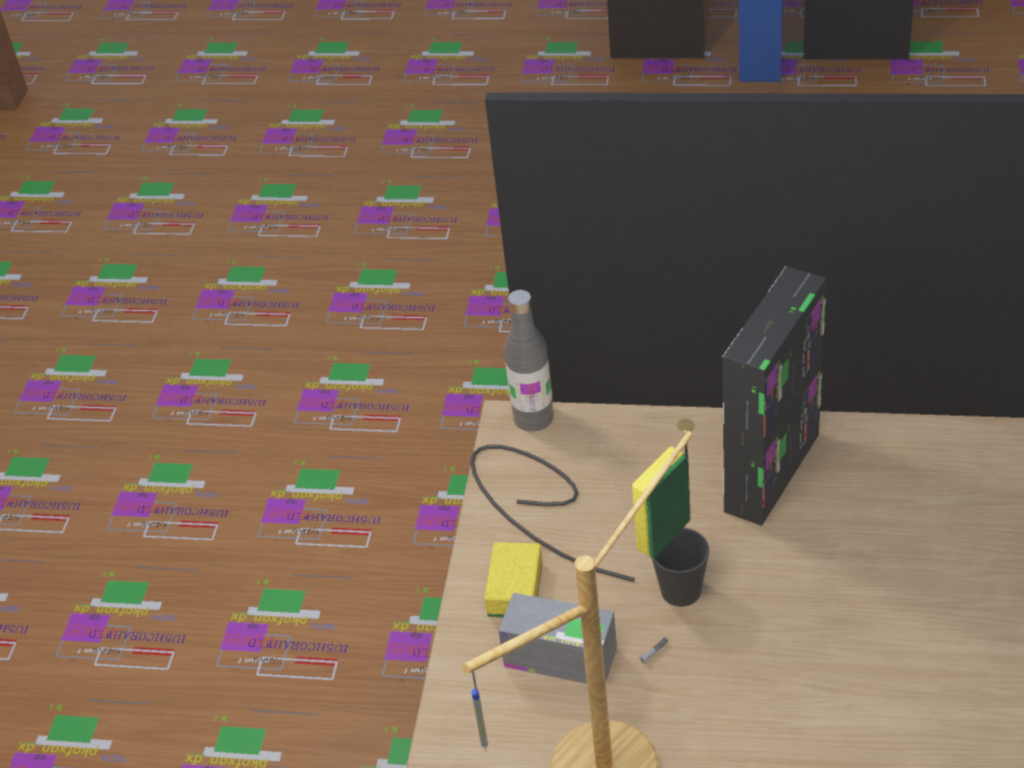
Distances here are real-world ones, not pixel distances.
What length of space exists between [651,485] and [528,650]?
400 mm

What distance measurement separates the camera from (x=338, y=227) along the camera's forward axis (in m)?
3.977

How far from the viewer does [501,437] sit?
2.444 metres

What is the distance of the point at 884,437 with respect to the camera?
2.375 metres

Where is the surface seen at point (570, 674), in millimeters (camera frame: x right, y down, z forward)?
(73, 362, 2118)

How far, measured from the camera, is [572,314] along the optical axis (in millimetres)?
2762

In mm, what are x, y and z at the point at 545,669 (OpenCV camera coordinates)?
(42, 357, 2127)

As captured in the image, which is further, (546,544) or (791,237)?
(791,237)

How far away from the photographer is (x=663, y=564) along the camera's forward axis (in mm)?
2205

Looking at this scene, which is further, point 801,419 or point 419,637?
point 419,637

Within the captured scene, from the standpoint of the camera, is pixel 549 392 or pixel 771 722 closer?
pixel 771 722

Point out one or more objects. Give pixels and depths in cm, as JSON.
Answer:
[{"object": "sponge", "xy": [512, 575], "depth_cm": 220.8}]

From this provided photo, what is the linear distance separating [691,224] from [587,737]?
88.5 cm

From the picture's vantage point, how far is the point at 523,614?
6.934 ft

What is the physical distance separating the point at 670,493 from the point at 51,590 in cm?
178.1

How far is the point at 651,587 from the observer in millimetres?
2222

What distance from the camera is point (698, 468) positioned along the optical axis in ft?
7.761

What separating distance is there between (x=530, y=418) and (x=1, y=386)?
169.3 centimetres
